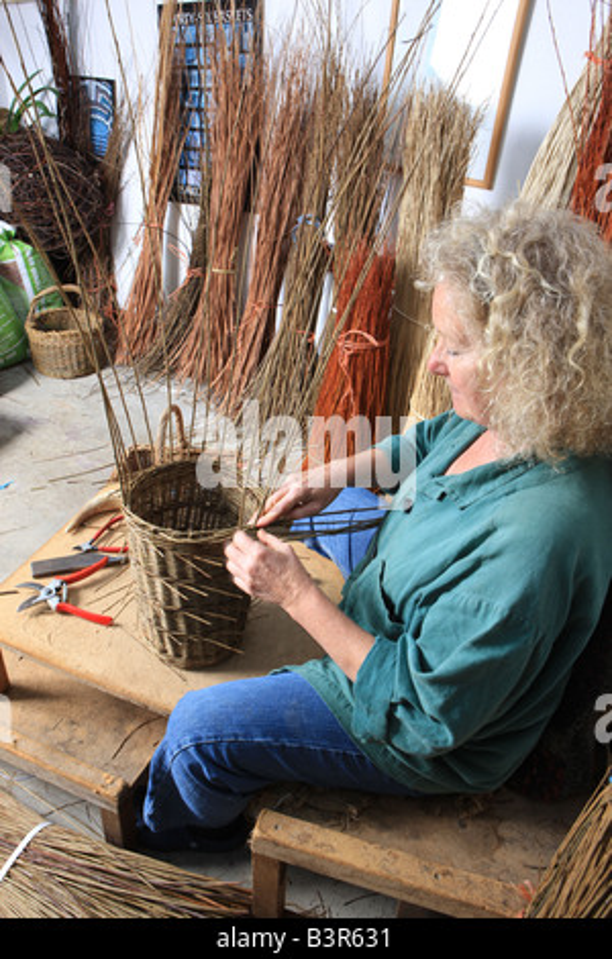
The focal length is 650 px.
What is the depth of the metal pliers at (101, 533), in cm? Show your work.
Edge pixels: (74, 548), (128, 548)
True size parallel to the image plane ≈ 14.4 cm
Size in the image = 128 − 74 = 54 px
Depth = focal length × true size ÷ size in the image = 650 × 14.4 ÷ 54 = 173.3 cm
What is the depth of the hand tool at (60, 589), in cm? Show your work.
Edge pixels: (18, 609), (107, 557)
True size parallel to the image plane ≈ 24.4 cm
Size in the image = √((107 − 18)² + (609 − 557)²) = 103 px
Depth = focal length × true size ÷ size in the image = 650 × 24.4 ÷ 103 = 154.0 cm
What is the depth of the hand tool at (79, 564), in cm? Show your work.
Edge pixels: (31, 572), (127, 554)
True size parallel to the image plane ≈ 24.6 cm
Size in the image = √((127 − 31)² + (572 − 554)²) = 98 px
Depth = focal length × true size ÷ size in the image = 650 × 24.6 ÷ 98 = 163.2 cm
